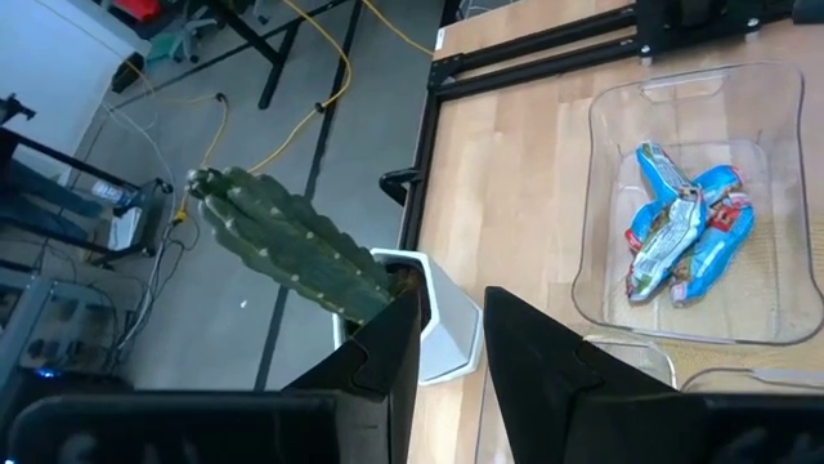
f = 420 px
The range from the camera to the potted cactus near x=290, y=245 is 30.0cm.
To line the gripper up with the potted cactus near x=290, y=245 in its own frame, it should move 10.1cm left and 5.3cm down.
